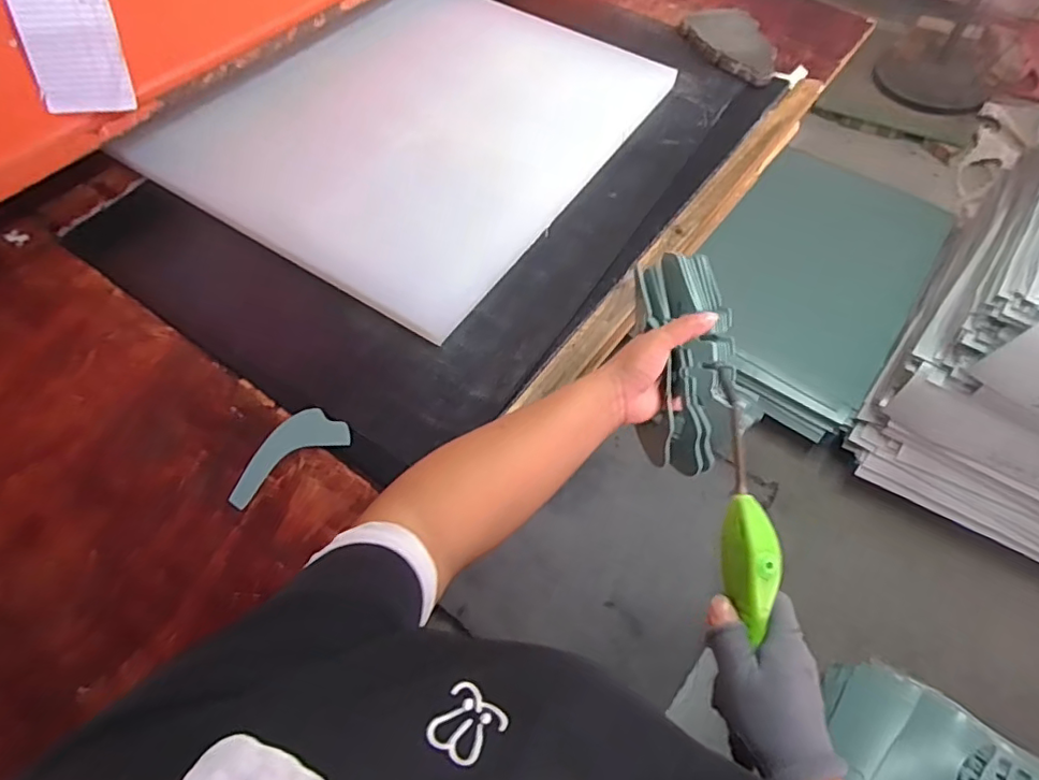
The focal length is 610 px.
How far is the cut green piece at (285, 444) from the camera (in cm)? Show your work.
Edge pixels: (228, 500), (348, 426)
Real size across the line of sight ≈ 14.2 cm
Apparent size = √((348 - 228)² + (500 - 426)²) = 141 px
Distance = focal length × real size / apparent size = 610 × 14.2 / 141 = 61.4 cm
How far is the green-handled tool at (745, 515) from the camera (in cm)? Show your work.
Edge pixels: (732, 367), (736, 611)
Real size across the line of sight ≈ 16.5 cm
Apparent size = √((736 - 732)² + (611 - 367)²) = 244 px
Distance = focal length × real size / apparent size = 610 × 16.5 / 244 = 41.2 cm
